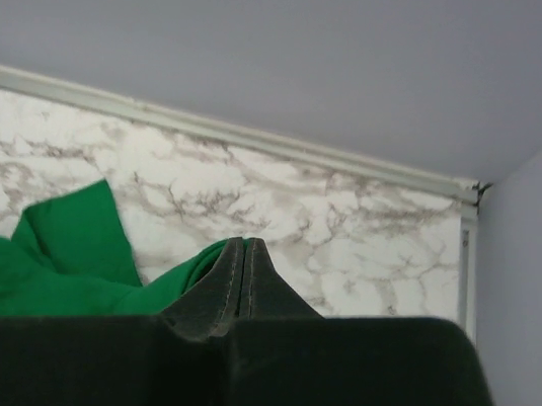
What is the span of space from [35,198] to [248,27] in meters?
0.356

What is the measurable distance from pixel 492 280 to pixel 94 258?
0.520 metres

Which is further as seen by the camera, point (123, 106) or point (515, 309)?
point (123, 106)

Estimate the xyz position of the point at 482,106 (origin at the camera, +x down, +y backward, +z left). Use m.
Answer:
(-0.111, -0.459, -0.245)

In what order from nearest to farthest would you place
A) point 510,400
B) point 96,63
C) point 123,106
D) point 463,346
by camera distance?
point 463,346 → point 510,400 → point 96,63 → point 123,106

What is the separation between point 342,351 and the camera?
33 millimetres

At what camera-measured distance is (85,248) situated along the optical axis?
494 mm

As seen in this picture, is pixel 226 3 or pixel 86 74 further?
pixel 86 74

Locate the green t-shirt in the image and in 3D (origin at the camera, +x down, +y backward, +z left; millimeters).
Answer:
(58, 265), at (77, -480, 260)

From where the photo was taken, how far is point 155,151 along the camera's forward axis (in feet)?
1.850

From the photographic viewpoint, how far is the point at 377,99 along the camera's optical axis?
0.485m

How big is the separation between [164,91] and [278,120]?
168 mm

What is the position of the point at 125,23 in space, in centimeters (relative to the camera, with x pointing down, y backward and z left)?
(-21.2, -46.1, 17.3)

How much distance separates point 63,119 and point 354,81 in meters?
0.414

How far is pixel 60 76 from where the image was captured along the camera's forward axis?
1.938 ft

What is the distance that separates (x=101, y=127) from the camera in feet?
1.873

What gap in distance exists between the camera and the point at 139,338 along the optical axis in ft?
0.113

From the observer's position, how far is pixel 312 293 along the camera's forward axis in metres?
0.509
